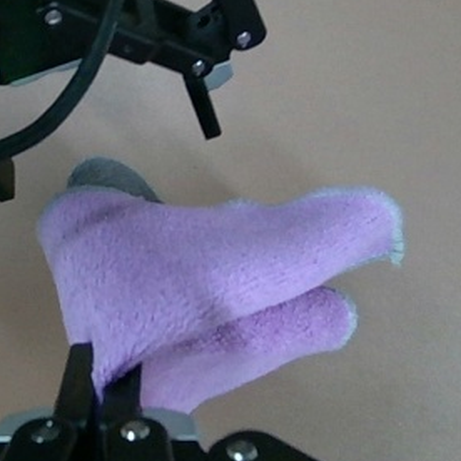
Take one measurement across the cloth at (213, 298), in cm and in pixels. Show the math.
Actual size ~ 5.4 cm
Opposite edges: (203, 401), (224, 204)
Size in pixels = sqrt((224 - 203)**2 + (401 - 204)**2) = 198 px
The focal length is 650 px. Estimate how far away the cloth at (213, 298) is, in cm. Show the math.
Distance from the camera = focal length * actual size / size in pixels = 650 * 5.4 / 198 = 17.7 cm
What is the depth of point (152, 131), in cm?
48.0
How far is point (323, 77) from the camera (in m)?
0.466
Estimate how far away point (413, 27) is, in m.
0.462
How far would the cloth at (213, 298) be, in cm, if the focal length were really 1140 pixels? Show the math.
Distance from the camera = focal length * actual size / size in pixels = 1140 * 5.4 / 198 = 31.1 cm
